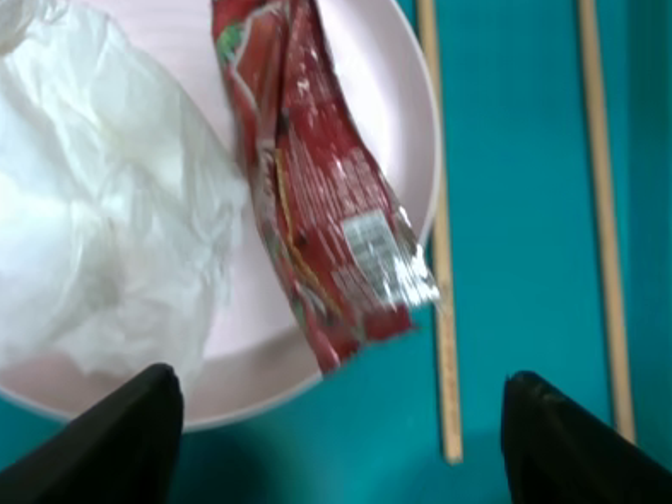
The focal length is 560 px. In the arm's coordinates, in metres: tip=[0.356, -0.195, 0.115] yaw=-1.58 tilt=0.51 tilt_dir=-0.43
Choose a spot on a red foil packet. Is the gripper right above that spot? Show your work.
Red foil packet: pixel (337, 236)
Spot straight below the gripper: (295, 324)
Gap right in the image ≈ 0.019 m
Gap up in the image ≈ 0.021 m
Image right, in the arm's axes = (cos(yaw), sin(yaw)) = (cos(-1.58), sin(-1.58)) = (-0.009, -1.000)
Image up, in the arm's axes = (-sin(yaw), cos(yaw)) = (1.000, -0.009)
Move = gap right × image right + gap up × image up = 0.019 × (-0.009, -1.000) + 0.021 × (1.000, -0.009) = (0.021, -0.019) m
Target = tip + move = (0.356, -0.195) + (0.021, -0.019) = (0.377, -0.214) m
Length of the move = √(0.021² + (-0.019)²) = 0.028 m
Lined up (within 0.02 m)? 0.028 ≥ 0.02, so no
